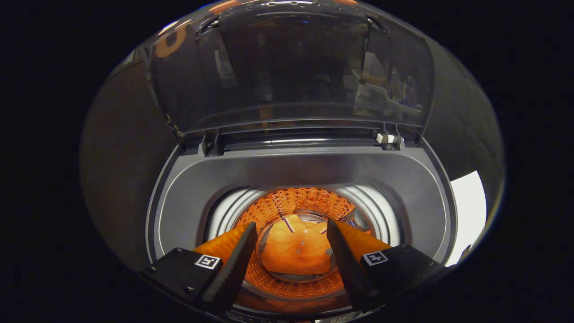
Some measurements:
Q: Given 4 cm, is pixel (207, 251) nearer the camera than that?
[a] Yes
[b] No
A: b
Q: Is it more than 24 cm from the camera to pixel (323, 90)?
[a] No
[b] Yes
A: a
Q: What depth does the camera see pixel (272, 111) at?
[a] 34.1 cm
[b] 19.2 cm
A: b
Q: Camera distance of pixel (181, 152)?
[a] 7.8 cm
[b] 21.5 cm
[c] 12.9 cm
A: b
